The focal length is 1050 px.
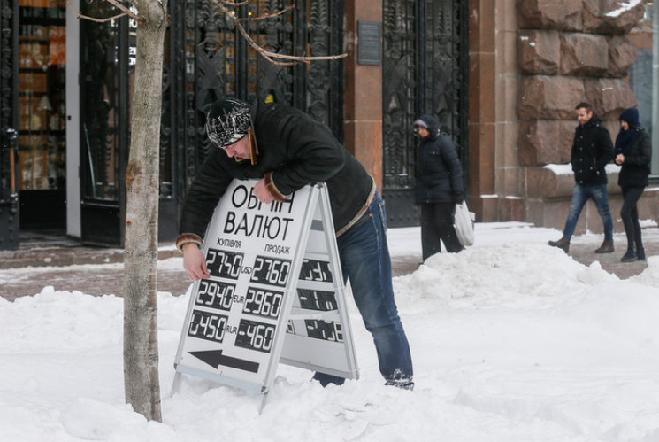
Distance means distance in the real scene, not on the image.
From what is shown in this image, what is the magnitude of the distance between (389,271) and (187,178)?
779 centimetres

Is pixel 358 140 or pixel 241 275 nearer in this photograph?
pixel 241 275

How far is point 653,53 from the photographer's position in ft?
54.8

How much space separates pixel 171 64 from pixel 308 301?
7671 millimetres

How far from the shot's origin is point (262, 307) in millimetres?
5117

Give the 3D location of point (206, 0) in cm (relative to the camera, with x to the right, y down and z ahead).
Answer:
(-144, -259, 1234)

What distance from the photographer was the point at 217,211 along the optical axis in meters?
5.40

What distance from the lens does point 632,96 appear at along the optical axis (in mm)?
15484

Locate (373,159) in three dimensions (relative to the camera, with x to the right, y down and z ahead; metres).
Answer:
(0.59, -0.81, 13.92)

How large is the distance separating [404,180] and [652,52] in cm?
506

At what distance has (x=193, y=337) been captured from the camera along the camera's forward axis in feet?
17.6

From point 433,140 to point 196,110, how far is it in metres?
3.31

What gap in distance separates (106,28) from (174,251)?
2.74m

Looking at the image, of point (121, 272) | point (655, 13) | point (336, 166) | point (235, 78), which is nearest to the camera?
point (336, 166)

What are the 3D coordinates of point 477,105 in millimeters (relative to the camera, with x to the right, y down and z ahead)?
(2108, -1641, 14992)

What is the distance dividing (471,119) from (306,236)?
1040cm

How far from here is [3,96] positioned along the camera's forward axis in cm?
1154

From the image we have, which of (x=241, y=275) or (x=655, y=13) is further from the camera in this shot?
(x=655, y=13)

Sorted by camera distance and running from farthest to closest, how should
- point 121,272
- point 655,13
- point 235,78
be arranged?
point 655,13
point 235,78
point 121,272

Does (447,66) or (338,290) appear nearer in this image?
(338,290)

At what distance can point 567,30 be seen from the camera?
48.6 ft

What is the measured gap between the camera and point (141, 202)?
4613mm

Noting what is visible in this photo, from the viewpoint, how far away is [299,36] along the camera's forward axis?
44.0 ft
